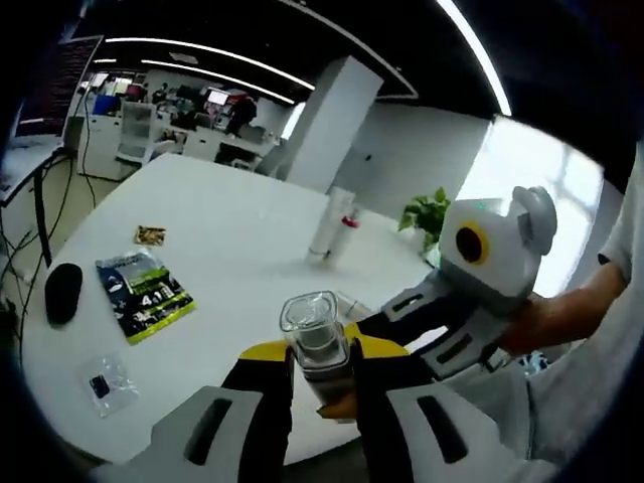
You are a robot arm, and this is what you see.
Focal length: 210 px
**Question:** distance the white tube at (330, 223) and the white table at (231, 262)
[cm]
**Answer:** 21.4 cm

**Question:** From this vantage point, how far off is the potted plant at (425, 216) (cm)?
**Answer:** 103.4 cm

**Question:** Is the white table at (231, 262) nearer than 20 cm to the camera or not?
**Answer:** no

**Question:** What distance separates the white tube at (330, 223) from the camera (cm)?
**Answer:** 44.8 cm

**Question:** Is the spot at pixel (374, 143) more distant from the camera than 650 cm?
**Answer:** no

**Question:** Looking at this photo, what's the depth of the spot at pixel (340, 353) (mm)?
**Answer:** 92 mm

